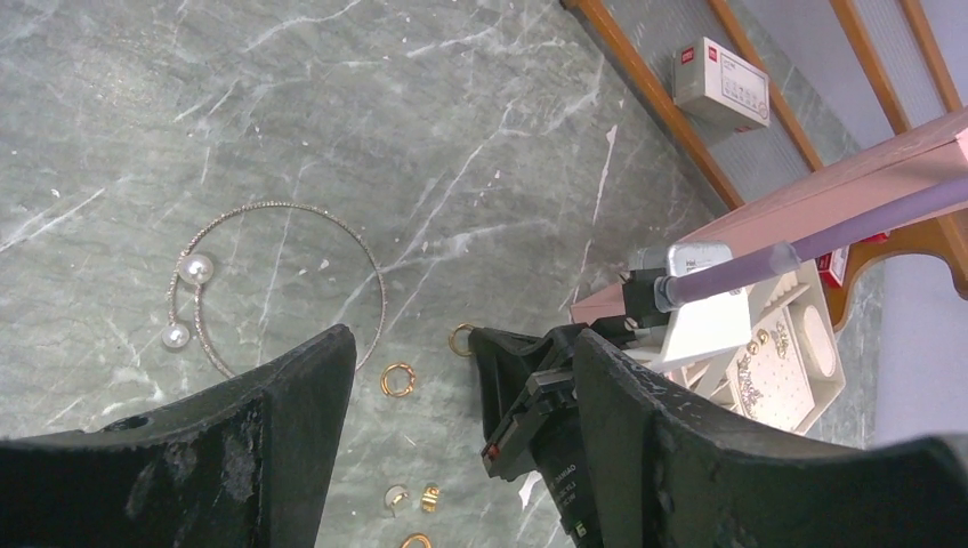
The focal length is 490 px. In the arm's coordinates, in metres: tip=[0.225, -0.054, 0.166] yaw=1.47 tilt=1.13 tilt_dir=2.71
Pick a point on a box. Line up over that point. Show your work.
Box: at (720, 85)
Spot straight below the gripper: (312, 337)
Offset right in the image ≈ 0.333 m
Offset up in the image ≈ 0.233 m
Image right, in the arm's axes = (cos(yaw), sin(yaw)) = (cos(1.47), sin(1.47)) = (0.101, 0.995)
Image up, in the arm's axes = (-sin(yaw), cos(yaw)) = (-0.995, 0.101)
Move = offset right × image right + offset up × image up = 0.333 × (0.101, 0.995) + 0.233 × (-0.995, 0.101) = (-0.198, 0.355) m
Goal = tip + move = (0.225, -0.054) + (-0.198, 0.355) = (0.027, 0.301) m
Length of the move = √((-0.198)² + 0.355²) = 0.406 m
Lined up to begin with (within 0.02 m)? 0.406 ≥ 0.02, so no
